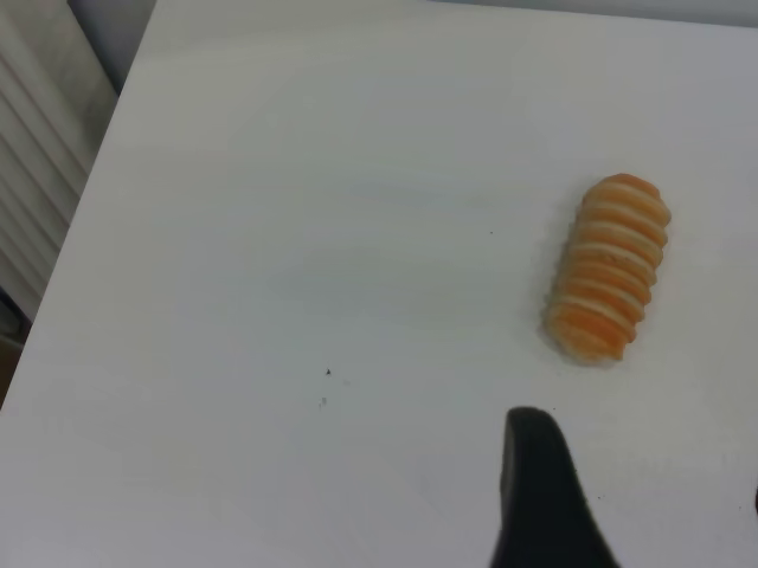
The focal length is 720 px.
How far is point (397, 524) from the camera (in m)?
0.452
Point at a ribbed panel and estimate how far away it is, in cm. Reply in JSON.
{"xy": [43, 179], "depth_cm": 72.6}
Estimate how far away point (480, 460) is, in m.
0.470
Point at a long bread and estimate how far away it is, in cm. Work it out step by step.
Position in the image: (608, 270)
Opposite edges: (561, 254), (653, 285)
Apparent size = sqrt((653 - 561)^2 + (285 - 254)^2) = 97 px
Real size ≈ 6.4 cm
Depth = focal length * real size / apparent size = 720 * 6.4 / 97 = 47.5 cm
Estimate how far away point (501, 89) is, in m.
0.611
